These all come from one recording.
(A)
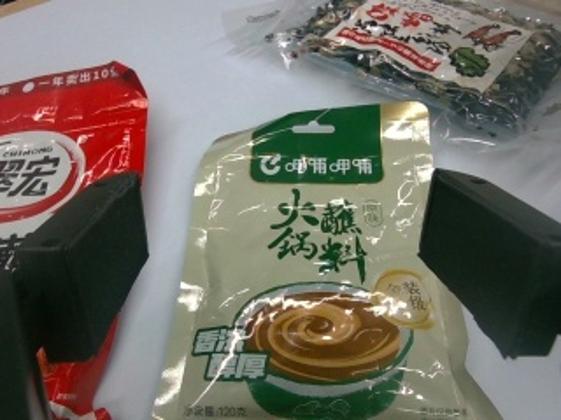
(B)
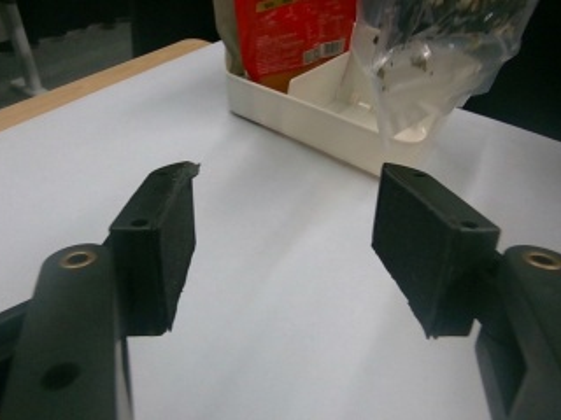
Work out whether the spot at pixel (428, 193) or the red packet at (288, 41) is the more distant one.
red packet at (288, 41)
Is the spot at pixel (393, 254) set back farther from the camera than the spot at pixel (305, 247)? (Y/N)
N
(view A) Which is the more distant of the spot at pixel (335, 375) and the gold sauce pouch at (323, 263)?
gold sauce pouch at (323, 263)
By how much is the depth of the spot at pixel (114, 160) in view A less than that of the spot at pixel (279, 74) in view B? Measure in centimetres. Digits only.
18.8
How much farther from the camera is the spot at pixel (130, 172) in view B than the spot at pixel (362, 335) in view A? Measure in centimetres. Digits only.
18.2
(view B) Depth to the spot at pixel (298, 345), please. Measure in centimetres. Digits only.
23.4
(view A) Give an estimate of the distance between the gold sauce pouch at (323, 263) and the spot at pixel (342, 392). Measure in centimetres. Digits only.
5.5
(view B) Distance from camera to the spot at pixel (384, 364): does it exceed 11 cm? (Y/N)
Y
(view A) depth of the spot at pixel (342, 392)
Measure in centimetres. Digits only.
14.0
